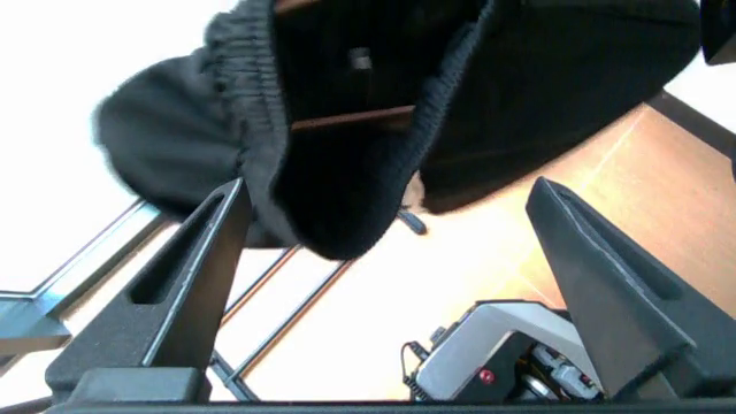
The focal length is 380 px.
**Calculate the distance from the spot at (224, 343) to the spot at (131, 229). Report lengths in metres. Number only.**
0.47

**Give me the depth of the spot at (726, 163). Report lengths in metres. Number only.**
1.27

**What's the distance to the spot at (688, 130) from the camera position, in metres? Number only.**
1.32

**What's the camera depth reading for the spot at (514, 286), in metres? Number only.**
1.23

**How far off is the spot at (429, 263) from whoever took this picture, in metres? Number only.**
1.27

